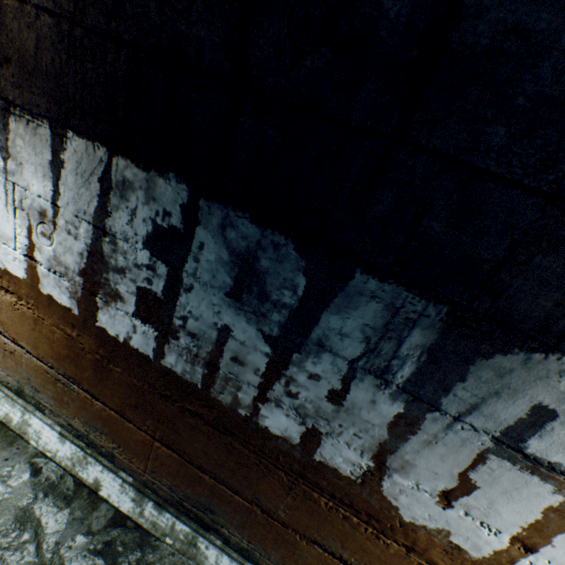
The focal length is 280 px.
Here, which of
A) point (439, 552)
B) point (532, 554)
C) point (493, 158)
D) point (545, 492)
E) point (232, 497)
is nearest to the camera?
point (493, 158)

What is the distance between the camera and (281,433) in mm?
1192

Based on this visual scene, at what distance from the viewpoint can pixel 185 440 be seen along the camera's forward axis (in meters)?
1.42

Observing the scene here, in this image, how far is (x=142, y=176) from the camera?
104 centimetres

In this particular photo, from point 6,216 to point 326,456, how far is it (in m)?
1.83

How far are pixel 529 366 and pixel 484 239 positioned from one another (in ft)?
1.30

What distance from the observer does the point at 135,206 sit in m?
1.09

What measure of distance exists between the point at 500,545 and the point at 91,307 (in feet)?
6.27

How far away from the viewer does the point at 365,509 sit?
1162mm

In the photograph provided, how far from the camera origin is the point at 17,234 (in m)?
1.37

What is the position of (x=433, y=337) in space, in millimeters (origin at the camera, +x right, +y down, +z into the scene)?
(463, 170, 870)

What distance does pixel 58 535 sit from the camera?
1493 millimetres

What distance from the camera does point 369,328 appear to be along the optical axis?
928 mm

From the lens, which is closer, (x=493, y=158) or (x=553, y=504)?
(x=493, y=158)

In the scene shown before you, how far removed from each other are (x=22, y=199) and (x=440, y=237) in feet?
5.64

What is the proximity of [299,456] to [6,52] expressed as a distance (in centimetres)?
197

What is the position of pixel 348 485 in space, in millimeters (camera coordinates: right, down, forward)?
(269, 832, 1155)

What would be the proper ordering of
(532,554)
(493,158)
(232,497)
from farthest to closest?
(232,497)
(532,554)
(493,158)

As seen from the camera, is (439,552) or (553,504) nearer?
(553,504)

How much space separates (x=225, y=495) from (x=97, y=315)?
3.63 ft

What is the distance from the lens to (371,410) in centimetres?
102

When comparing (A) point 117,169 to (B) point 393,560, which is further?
(B) point 393,560

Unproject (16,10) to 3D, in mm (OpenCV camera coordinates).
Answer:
(-937, -959, 995)
